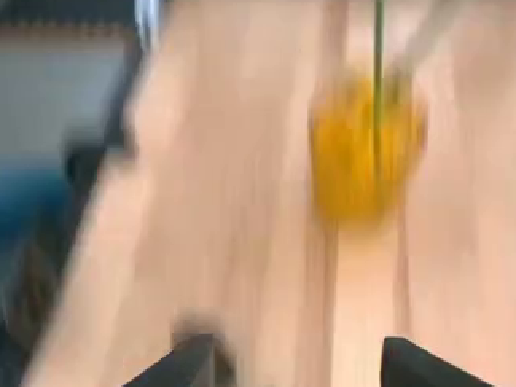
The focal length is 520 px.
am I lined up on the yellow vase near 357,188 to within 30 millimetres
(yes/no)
no

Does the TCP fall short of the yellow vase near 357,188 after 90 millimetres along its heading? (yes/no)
yes

